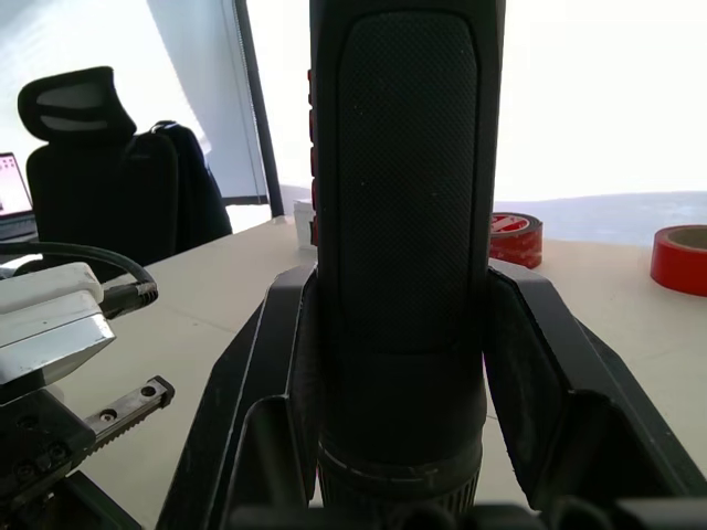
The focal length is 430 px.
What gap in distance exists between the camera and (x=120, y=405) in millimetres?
147

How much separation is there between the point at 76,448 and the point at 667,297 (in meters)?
0.489

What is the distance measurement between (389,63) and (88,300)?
0.092m

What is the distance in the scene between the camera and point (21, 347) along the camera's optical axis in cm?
9.4

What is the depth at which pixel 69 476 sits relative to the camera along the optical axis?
0.444 feet

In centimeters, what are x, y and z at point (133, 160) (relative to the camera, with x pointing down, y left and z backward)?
(-23.7, 50.6, -98.5)

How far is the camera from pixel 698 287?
412 millimetres

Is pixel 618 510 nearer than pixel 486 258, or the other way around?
pixel 618 510

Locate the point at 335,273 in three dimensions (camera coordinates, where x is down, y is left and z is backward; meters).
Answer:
(0.002, 0.003, -0.080)

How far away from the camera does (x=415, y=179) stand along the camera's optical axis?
0.072 metres

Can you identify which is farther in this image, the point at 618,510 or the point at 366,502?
the point at 366,502

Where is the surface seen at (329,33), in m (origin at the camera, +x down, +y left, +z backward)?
(-0.037, 0.004, -0.068)

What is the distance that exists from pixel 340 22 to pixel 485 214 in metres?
0.040

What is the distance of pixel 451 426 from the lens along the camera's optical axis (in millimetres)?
85

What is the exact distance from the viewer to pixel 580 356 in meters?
0.061

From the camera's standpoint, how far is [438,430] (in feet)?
0.277

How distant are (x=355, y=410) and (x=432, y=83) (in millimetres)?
61

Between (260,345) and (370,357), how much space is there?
2.4cm

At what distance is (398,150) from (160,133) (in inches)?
43.87

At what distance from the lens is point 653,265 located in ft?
1.503

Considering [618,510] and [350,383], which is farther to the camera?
[350,383]
